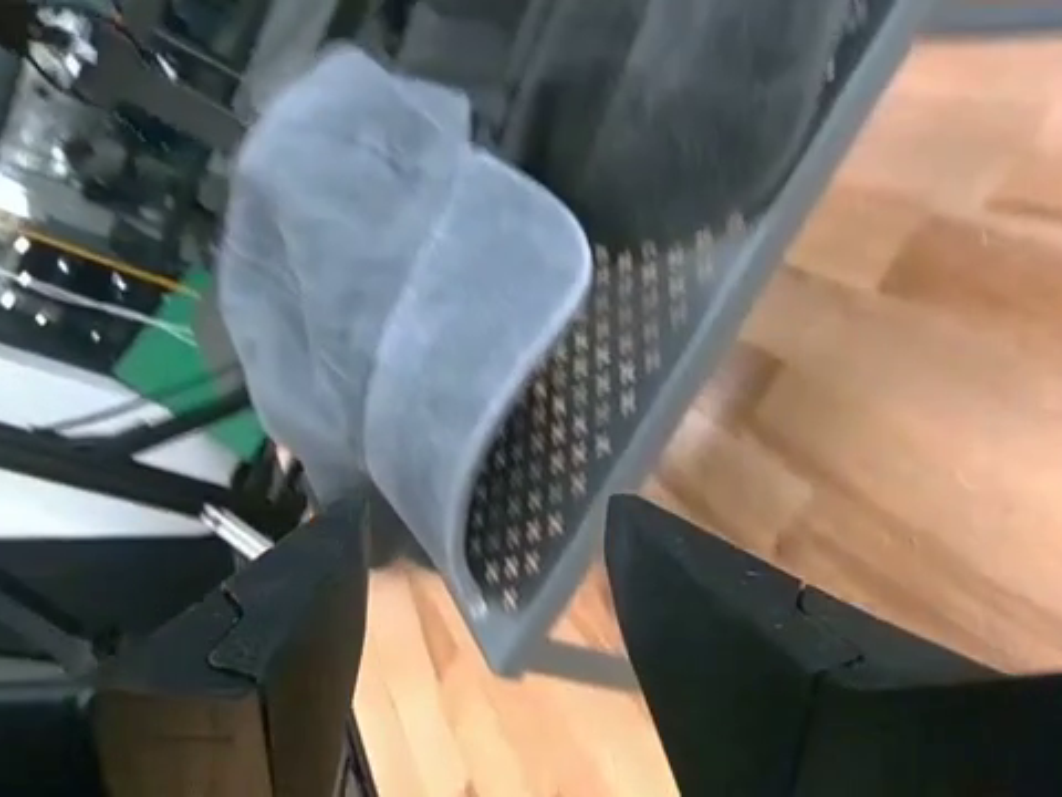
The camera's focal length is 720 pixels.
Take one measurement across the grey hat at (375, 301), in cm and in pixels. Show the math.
Physical size ≈ 16.1 cm
Opposite edges: (302, 460), (467, 102)
Size in pixels = √((467 − 302)² + (460 − 102)²) = 394 px
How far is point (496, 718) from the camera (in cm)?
44.3
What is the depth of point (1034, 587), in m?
0.236
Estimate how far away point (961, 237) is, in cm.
29.4
